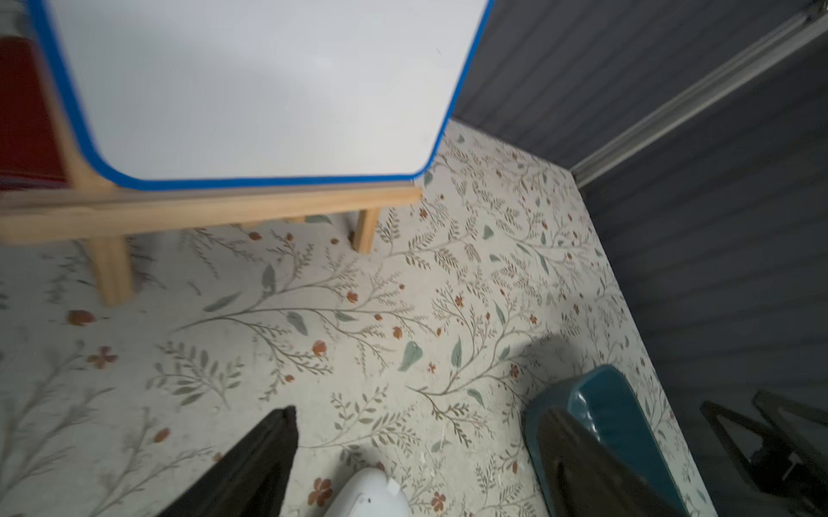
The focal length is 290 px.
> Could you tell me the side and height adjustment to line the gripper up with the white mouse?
2.9cm to the left, 14.6cm down
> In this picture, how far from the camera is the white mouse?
approximately 20.5cm
